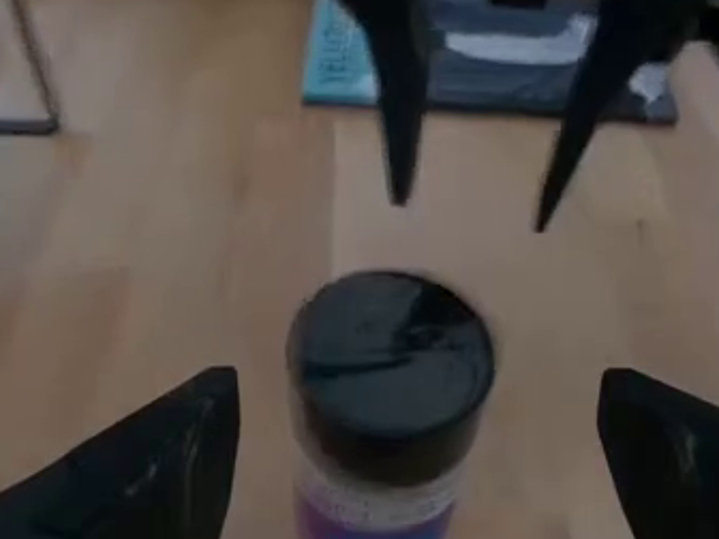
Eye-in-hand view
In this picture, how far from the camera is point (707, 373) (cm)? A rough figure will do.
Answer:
28
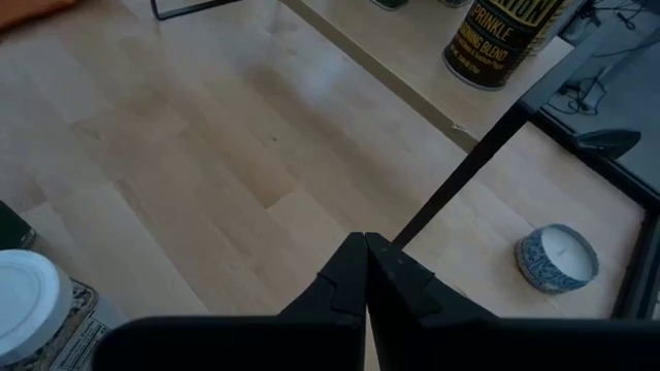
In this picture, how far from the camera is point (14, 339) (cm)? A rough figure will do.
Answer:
13
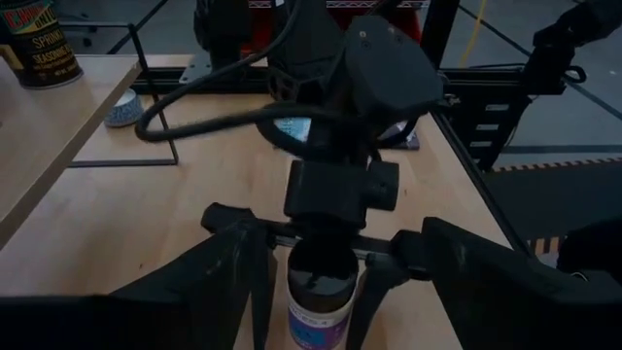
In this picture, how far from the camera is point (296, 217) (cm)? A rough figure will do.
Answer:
20
